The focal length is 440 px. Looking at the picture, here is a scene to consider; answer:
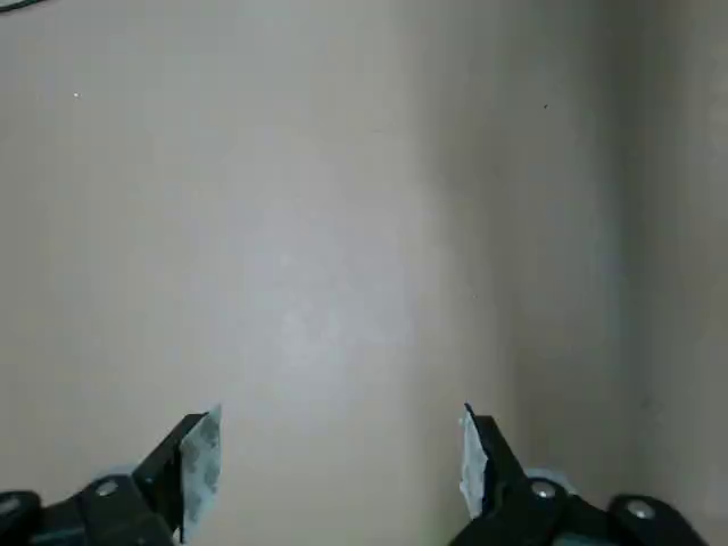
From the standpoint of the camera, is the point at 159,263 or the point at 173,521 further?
the point at 159,263

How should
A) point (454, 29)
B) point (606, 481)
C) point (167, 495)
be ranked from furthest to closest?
point (606, 481)
point (454, 29)
point (167, 495)

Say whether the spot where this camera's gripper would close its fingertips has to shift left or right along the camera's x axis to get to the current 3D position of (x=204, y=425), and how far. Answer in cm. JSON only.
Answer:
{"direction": "left", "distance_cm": 4.1}

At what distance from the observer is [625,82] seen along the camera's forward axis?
0.484 meters

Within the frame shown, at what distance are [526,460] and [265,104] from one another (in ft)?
1.846

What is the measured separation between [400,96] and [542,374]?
38.4 cm

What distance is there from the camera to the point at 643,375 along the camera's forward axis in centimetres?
55.7

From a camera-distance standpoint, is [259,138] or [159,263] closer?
[259,138]

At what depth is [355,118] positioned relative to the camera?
1.668 ft

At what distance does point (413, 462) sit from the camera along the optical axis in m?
0.601

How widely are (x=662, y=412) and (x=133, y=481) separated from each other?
2.133ft

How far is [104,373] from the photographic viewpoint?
0.596m

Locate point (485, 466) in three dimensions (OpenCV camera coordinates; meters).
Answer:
(0.031, 0.050, 0.116)

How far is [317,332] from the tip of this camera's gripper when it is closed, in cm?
41.5

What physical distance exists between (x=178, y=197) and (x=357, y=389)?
0.332 metres

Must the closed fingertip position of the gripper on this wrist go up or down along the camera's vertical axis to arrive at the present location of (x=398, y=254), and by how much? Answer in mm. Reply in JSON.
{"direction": "up", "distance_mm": 81}

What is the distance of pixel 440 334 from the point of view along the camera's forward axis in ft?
1.835

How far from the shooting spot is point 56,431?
620mm

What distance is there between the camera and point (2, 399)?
612mm

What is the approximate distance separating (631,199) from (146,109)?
58.0cm

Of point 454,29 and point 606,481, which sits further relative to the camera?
point 606,481

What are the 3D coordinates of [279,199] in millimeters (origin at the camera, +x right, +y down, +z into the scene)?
(-105, -96, 533)

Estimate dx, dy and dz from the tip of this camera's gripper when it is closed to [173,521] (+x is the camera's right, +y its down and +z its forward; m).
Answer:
(-0.042, 0.013, -0.041)

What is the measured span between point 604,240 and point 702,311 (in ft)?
0.503

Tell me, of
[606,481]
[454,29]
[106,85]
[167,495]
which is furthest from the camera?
[606,481]

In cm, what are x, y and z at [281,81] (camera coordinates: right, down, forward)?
(-9.7, -22.7, 50.3)

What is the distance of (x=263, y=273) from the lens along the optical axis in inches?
21.82
